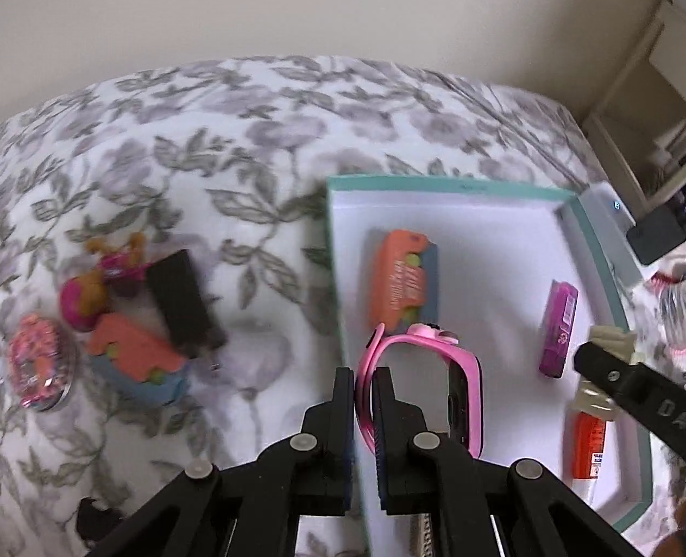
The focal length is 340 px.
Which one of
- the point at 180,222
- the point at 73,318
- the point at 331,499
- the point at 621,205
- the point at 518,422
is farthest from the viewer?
the point at 621,205

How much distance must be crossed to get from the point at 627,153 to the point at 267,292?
27.70 inches

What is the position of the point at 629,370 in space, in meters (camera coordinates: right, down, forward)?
(0.130, 0.040, 0.106)

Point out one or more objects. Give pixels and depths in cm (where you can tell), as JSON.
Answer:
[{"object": "pink toy", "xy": [98, 282], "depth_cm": 17.1}, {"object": "round glitter disc", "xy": [38, 363]}, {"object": "clip", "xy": [609, 347], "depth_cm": 13.4}, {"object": "pink watch", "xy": [429, 385], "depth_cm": 19.2}, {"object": "black block", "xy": [185, 304], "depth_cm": 16.3}, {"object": "red tube", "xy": [588, 448], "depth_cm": 16.0}]

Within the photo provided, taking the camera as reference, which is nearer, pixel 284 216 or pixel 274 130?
pixel 284 216

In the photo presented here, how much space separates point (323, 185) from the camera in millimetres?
251

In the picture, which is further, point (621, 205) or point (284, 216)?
point (621, 205)

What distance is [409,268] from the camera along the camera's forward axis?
0.656 feet

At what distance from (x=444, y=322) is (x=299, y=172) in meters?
0.157

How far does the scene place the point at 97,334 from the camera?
0.542 feet

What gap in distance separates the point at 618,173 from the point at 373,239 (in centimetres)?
42.8

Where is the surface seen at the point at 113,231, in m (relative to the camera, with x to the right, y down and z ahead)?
(-0.181, -0.039, 0.217)

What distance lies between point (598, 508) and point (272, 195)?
358 millimetres

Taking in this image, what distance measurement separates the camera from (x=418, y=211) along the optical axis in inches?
9.72

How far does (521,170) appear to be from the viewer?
0.291m

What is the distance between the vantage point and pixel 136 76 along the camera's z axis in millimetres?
309

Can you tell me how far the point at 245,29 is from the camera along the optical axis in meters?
0.305

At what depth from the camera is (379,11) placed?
0.301m
